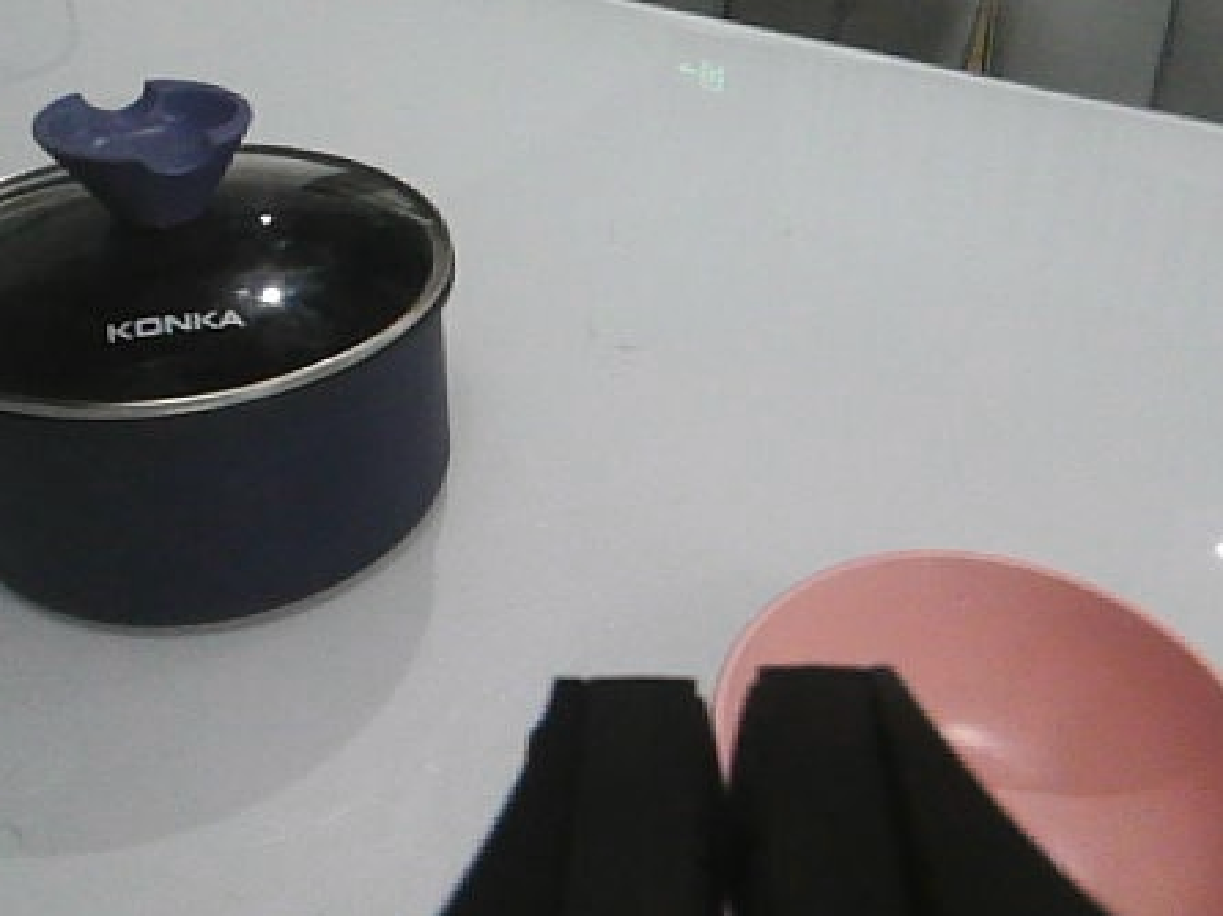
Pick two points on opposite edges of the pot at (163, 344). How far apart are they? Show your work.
Real size ~ 17.0 cm
Opposite edges: (53, 604), (257, 149)
Size in pixels = sqrt((257 - 53)**2 + (604 - 149)**2) = 499 px
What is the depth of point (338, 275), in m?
0.420
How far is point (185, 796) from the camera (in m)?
0.368
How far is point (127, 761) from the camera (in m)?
0.376
